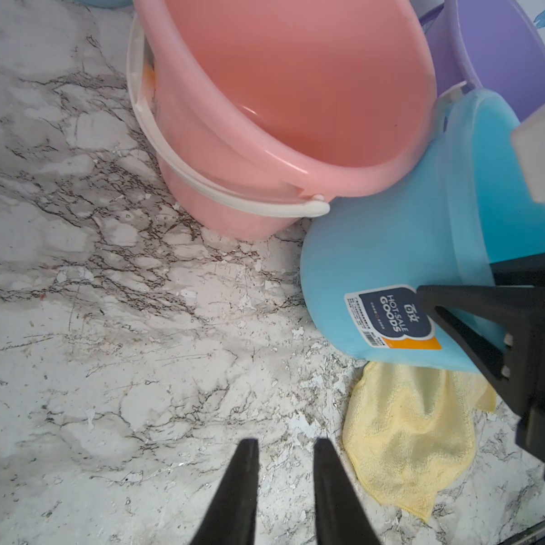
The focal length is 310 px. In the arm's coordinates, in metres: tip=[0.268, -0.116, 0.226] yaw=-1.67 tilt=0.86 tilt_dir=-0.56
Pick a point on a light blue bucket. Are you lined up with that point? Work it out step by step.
Light blue bucket: pixel (458, 218)
Where the gripper would land if it went straight down: (174, 398)
Offset right in the picture ≈ 0.106 m
Offset up in the picture ≈ 0.097 m
Picture right, in the arm's axes = (cos(yaw), sin(yaw)) = (cos(-1.67), sin(-1.67)) = (-0.099, -0.995)
Picture up, in the arm's axes = (-sin(yaw), cos(yaw)) = (0.995, -0.099)
Move = offset right * picture right + offset up * picture up = 0.106 * (-0.099, -0.995) + 0.097 * (0.995, -0.099) = (0.086, -0.115) m
Target = tip + move = (0.268, -0.116) + (0.086, -0.115) = (0.354, -0.231) m
Distance to move = sqrt(0.086^2 + (-0.115)^2) = 0.144 m
Lined up (within 0.02 m)? 0.144 >= 0.02, so no
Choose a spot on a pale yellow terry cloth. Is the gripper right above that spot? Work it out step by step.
Pale yellow terry cloth: pixel (409, 428)
Where the gripper would land if it went straight down: (174, 398)
Offset right in the picture ≈ 0.251 m
Offset up in the picture ≈ -0.036 m
Picture right, in the arm's axes = (cos(yaw), sin(yaw)) = (cos(-1.67), sin(-1.67)) = (-0.099, -0.995)
Picture up, in the arm's axes = (-sin(yaw), cos(yaw)) = (0.995, -0.099)
Move = offset right * picture right + offset up * picture up = 0.251 * (-0.099, -0.995) + (-0.036) * (0.995, -0.099) = (-0.061, -0.246) m
Target = tip + move = (0.268, -0.116) + (-0.061, -0.246) = (0.207, -0.362) m
Distance to move = sqrt((-0.061)^2 + (-0.246)^2) = 0.253 m
Lined up (within 0.02 m)? 0.253 >= 0.02, so no
